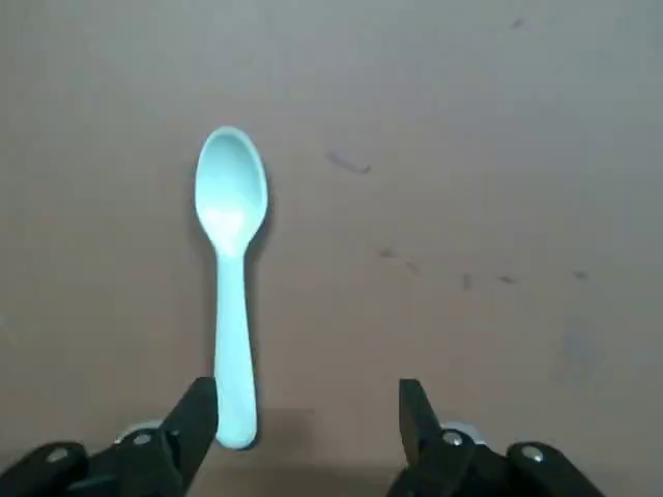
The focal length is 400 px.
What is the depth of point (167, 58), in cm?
18.0
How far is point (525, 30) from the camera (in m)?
0.179
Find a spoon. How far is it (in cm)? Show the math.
Location: (231, 181)
Edges: (231, 127), (231, 447)
Size in pixels = 447 − 127 = 320 px
True size ≈ 15.6 cm
Depth = focal length × true size / size in pixels = 400 × 15.6 / 320 = 19.5 cm
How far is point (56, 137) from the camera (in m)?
0.185
